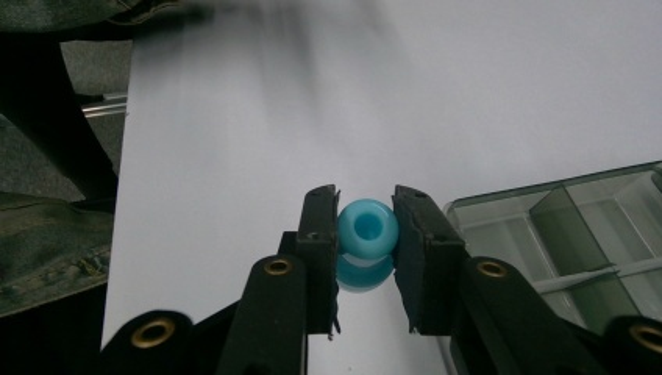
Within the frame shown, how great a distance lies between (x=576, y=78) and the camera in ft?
0.91

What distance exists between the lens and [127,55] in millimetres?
1287

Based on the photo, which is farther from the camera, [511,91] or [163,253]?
[511,91]

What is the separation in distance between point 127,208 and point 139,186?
0.02 meters

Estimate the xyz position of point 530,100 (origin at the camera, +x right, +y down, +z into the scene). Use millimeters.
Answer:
(158, -68, 266)

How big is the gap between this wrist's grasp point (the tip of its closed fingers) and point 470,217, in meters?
0.12

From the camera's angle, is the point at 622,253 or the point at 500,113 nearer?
the point at 622,253

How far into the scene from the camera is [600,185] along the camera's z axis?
189 mm

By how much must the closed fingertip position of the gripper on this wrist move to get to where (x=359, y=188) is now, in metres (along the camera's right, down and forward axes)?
(0.011, -0.006, 0.120)

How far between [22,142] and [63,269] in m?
1.18

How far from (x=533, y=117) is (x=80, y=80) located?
1482mm

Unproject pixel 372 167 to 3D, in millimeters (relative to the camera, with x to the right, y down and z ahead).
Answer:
(29, -14, 240)

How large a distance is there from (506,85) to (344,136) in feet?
0.47

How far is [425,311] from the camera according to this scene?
66 mm

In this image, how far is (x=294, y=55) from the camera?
0.972 ft

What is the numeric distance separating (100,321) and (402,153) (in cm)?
25.4

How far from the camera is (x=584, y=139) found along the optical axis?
0.25 metres

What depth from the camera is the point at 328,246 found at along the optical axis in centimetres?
6.7

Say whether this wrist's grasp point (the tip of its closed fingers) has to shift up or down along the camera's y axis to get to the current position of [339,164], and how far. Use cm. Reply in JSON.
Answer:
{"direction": "up", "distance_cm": 2.2}

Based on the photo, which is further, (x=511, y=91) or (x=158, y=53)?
(x=158, y=53)

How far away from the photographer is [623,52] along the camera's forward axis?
0.29 metres

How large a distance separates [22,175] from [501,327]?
1410 millimetres

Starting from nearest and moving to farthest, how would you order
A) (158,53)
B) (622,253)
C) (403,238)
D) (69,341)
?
(403,238)
(622,253)
(69,341)
(158,53)

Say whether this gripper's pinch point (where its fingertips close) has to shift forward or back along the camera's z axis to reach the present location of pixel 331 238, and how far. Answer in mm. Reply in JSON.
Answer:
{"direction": "back", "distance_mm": 44}

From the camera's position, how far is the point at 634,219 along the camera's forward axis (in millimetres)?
214

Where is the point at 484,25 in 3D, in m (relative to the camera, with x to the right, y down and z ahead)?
(0.142, -0.149, 0.311)

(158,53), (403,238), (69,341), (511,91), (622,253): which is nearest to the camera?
(403,238)
